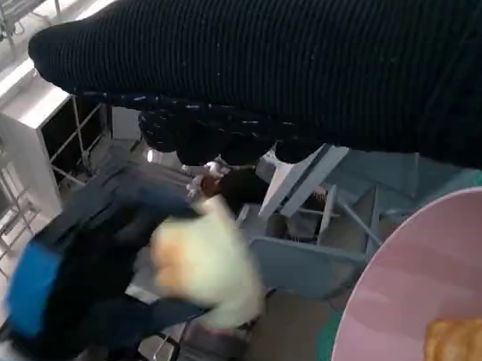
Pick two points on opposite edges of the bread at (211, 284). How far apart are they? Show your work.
True span ≈ 5.9 cm
Opposite edges: (179, 220), (232, 326)
Apparent span = √((232 − 179)² + (326 − 220)²) = 119 px
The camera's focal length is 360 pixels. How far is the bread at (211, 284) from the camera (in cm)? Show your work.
Distance = focal length × true span ÷ apparent span = 360 × 5.9 ÷ 119 = 17.8 cm
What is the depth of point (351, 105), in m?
0.064
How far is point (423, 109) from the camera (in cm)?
5.9
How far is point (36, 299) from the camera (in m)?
0.169
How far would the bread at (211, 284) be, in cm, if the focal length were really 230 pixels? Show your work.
Distance = focal length × true span ÷ apparent span = 230 × 5.9 ÷ 119 = 11.4 cm
